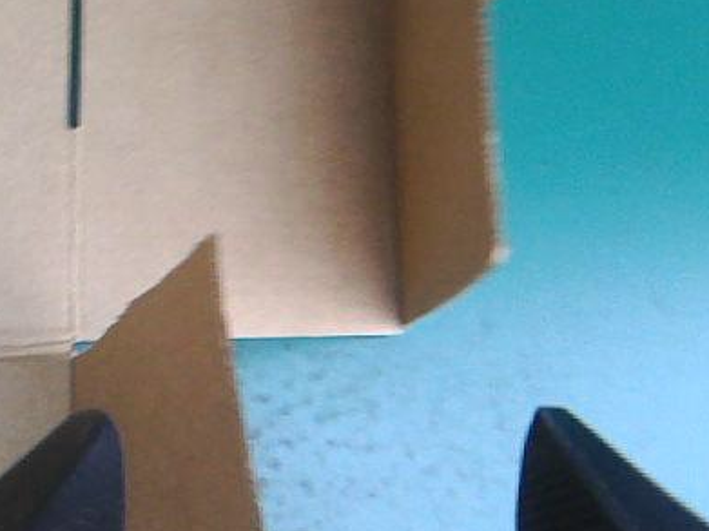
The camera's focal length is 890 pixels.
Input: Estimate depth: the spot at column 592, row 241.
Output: 33.8 centimetres
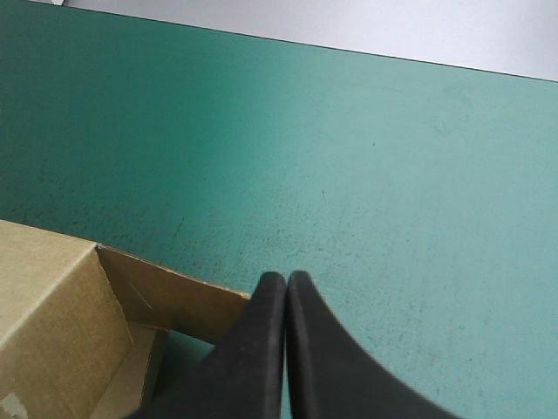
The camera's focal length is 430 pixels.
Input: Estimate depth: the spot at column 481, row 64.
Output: 56.9 centimetres
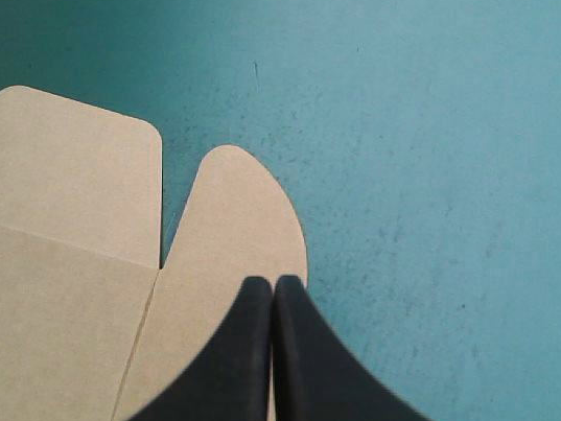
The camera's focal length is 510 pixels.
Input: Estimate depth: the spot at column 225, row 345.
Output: 8.9 centimetres
